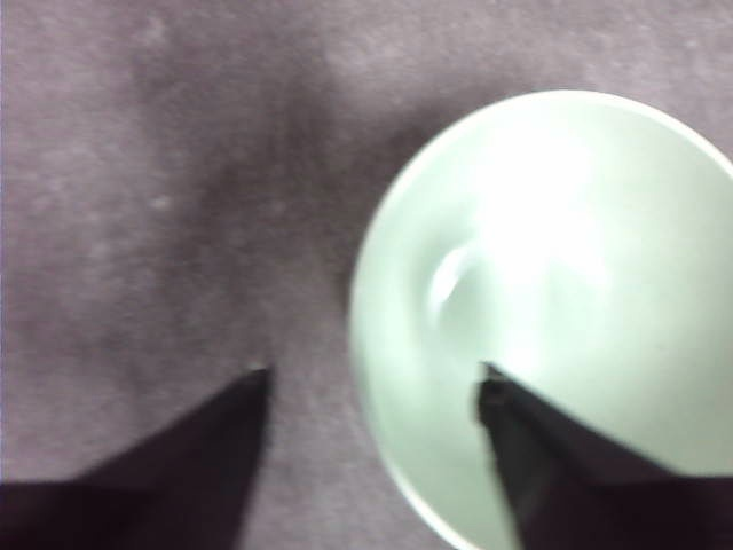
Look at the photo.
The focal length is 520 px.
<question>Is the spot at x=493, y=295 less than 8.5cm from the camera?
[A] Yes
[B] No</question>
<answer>B</answer>
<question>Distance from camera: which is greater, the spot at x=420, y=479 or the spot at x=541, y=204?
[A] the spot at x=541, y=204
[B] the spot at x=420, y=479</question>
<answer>A</answer>
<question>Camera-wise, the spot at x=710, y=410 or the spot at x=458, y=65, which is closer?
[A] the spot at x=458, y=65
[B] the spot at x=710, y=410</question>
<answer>B</answer>
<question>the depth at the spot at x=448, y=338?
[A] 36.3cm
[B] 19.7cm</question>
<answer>B</answer>
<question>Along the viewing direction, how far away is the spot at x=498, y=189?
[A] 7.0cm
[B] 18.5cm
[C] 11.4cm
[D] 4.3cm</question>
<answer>B</answer>
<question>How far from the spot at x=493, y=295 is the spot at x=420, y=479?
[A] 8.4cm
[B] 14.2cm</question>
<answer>A</answer>
